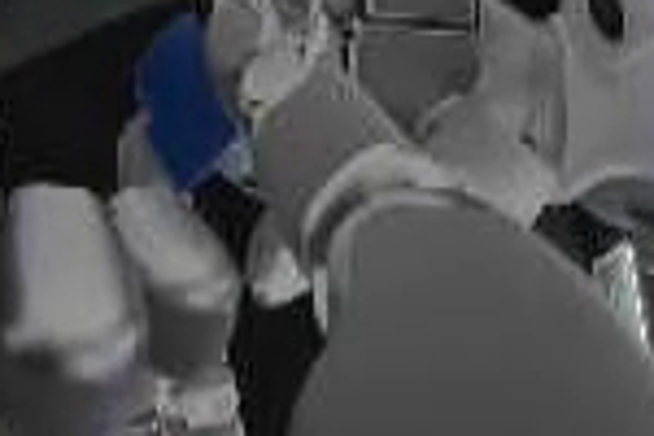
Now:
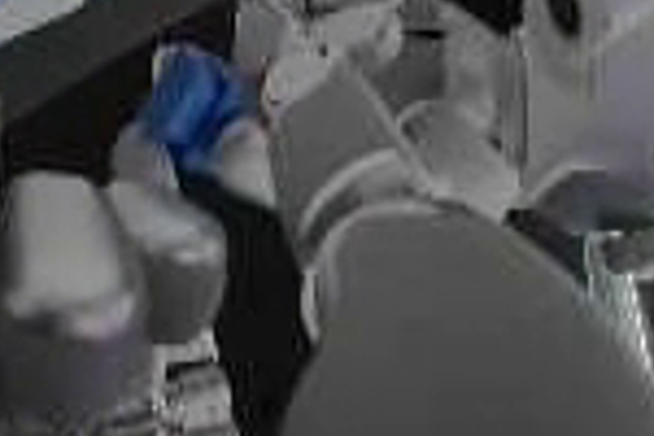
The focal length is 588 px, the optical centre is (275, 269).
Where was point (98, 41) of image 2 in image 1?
out of view
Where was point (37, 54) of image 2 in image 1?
out of view
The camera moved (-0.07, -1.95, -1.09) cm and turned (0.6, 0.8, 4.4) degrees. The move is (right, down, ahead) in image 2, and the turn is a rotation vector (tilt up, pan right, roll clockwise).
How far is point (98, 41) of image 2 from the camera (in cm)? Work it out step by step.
Same point in image 1: out of view, so can't triangulate
Depth ≈ 45.5 cm
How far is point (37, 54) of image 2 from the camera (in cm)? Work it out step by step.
Same point in image 1: out of view, so can't triangulate
Depth ≈ 36.5 cm
